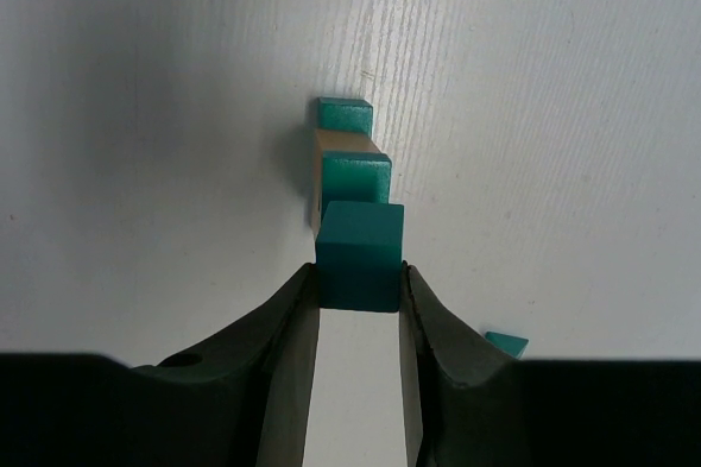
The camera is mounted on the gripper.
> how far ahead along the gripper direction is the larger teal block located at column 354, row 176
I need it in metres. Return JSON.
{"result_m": 0.037}
